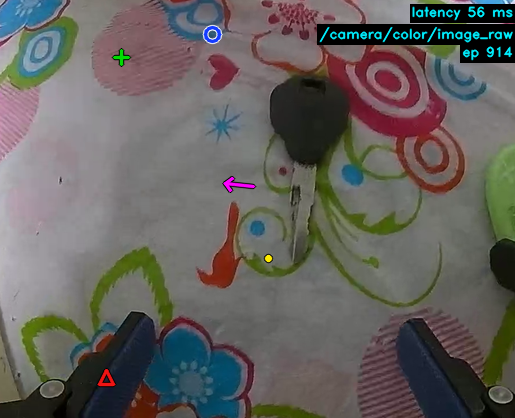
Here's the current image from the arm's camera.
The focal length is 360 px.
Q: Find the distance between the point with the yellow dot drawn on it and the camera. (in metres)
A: 0.126 meters
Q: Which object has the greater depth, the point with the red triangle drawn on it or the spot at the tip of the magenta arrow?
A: the spot at the tip of the magenta arrow
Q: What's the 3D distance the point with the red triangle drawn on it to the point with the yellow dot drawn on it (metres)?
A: 0.069 meters
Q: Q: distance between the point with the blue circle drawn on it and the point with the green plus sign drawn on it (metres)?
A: 0.046 meters
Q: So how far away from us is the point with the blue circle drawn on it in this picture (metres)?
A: 0.152 meters
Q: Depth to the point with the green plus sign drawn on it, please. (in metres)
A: 0.153 meters
